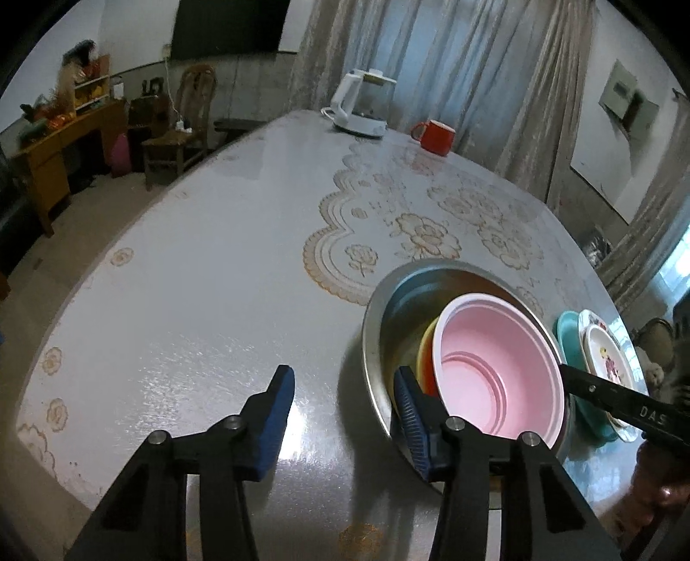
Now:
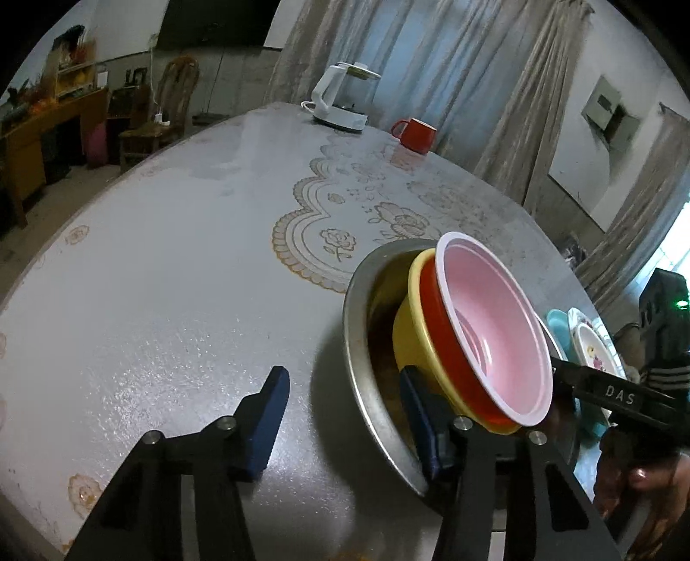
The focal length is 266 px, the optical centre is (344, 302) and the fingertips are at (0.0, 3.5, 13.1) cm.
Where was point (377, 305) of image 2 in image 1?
[393, 319]
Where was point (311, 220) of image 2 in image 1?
[337, 238]
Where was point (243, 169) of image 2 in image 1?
[269, 185]
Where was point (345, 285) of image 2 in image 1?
[367, 298]
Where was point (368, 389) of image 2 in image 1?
[380, 394]
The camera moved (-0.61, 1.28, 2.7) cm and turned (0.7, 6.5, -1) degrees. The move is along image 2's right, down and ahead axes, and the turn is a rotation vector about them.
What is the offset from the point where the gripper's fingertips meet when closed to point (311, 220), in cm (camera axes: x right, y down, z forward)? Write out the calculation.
In image 1: (337, 238)
Lens distortion: too large to triangulate
Estimated depth ≈ 23.5 cm
Right of the camera ≈ -3.0 cm
Down from the camera ≈ -7.5 cm
From the fingertips = (right, down, depth) - fingertips = (-3.0, -7.5, 23.5) - (0.0, 3.5, 13.1) = (-3.0, -11.0, 10.4) cm
Would closing now pinch that exact spot? no
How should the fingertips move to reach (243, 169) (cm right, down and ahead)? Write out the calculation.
In image 1: (269, 185)
Lens distortion: too large to triangulate
Estimated depth ≈ 26.5 cm
Right of the camera ≈ -11.7 cm
Down from the camera ≈ -15.5 cm
From the fingertips = (right, down, depth) - fingertips = (-11.7, -15.5, 26.5) - (0.0, 3.5, 13.1) = (-11.7, -19.0, 13.4) cm
Would closing now pinch that exact spot? no
